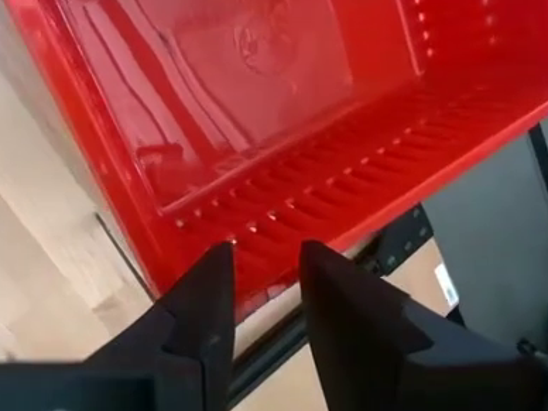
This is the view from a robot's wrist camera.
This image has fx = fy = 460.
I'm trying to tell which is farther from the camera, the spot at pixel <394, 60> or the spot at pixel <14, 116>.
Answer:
The spot at pixel <14, 116>
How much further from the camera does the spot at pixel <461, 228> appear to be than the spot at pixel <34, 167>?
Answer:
1.222 m
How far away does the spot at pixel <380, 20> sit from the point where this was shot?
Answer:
0.195 m
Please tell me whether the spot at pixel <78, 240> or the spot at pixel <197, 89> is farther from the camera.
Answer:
The spot at pixel <78, 240>
